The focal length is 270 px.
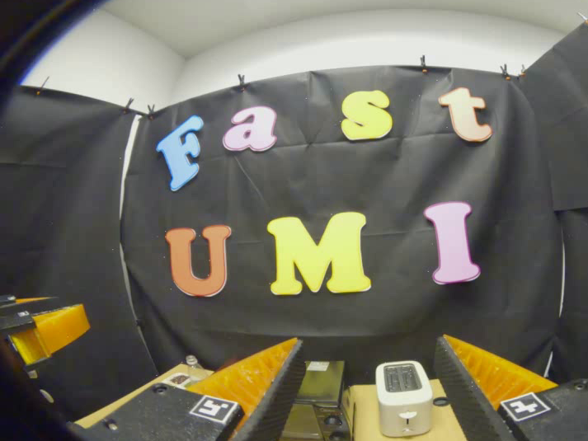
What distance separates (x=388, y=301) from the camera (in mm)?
793

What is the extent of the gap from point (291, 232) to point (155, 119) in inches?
42.82

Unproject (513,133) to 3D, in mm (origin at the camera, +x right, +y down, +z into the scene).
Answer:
(847, -434, 748)

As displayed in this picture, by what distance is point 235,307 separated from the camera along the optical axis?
96.0 centimetres

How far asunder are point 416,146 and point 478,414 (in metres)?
0.99

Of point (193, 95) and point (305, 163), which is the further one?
point (193, 95)

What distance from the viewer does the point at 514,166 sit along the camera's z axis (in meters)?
0.73

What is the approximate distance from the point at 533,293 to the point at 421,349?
484 millimetres

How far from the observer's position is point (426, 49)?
972 millimetres

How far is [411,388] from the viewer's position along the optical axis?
1.411ft

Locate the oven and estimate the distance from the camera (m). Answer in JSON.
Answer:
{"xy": [322, 410], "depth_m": 0.393}

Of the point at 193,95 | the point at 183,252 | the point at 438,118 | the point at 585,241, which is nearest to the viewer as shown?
the point at 585,241

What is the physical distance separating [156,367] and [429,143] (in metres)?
1.71

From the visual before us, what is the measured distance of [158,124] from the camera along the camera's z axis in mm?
1220

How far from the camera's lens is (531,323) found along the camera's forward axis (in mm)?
594

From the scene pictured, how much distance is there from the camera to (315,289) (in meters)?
0.89

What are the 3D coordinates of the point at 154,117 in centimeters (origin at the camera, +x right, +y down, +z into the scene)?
(-82.4, -65.1, 123.8)

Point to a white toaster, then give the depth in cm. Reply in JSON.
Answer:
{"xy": [401, 407], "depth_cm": 38.1}
